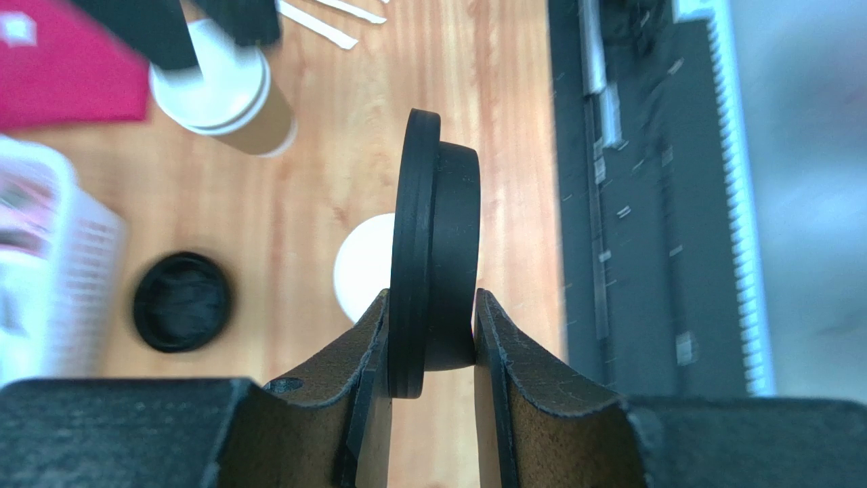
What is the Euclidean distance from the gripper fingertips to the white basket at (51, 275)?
Roughly 13.1 inches.
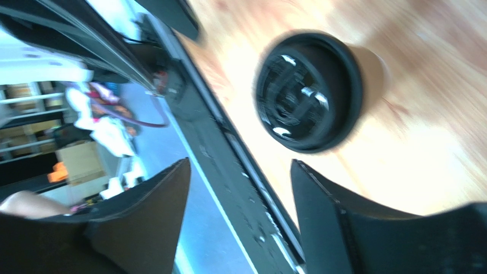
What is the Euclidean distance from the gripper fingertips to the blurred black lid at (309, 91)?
Roughly 2.5 inches.
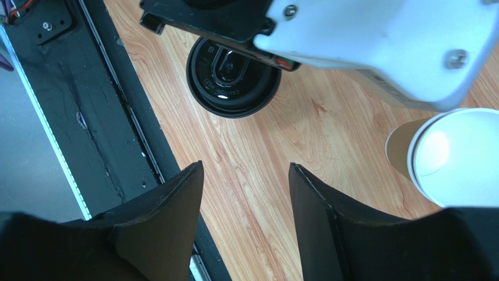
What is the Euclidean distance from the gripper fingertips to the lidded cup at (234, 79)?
Roughly 4.0 inches.
